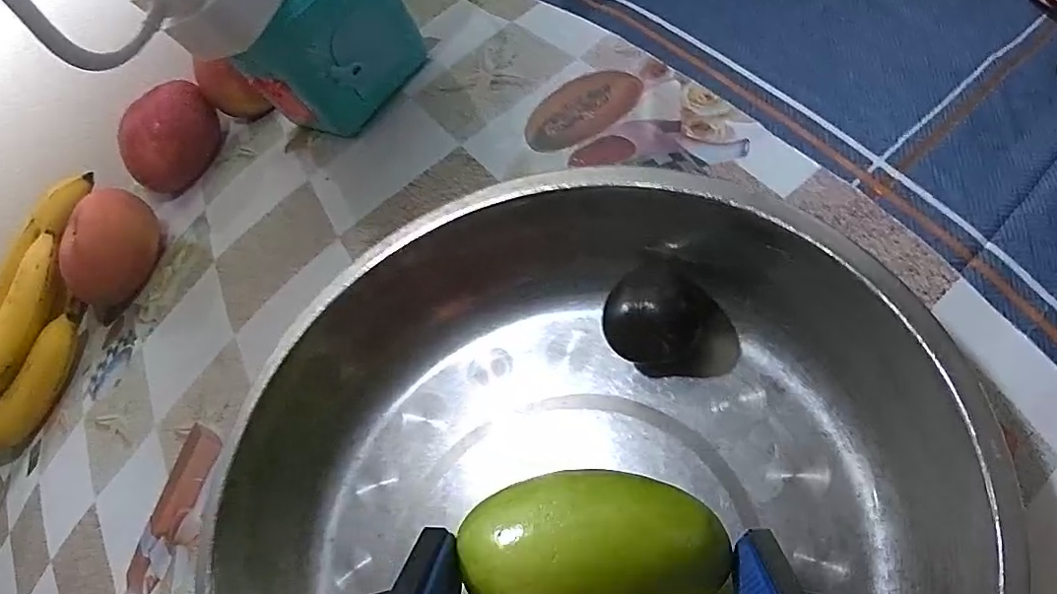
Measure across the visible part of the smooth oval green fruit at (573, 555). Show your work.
Real size ~ 5.2 cm
Opposite edges: (461, 568), (728, 539)
Size in pixels = sqrt((728 - 461)**2 + (568 - 539)**2) = 269 px
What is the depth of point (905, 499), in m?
0.138
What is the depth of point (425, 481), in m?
0.189
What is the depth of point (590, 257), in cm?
18.6
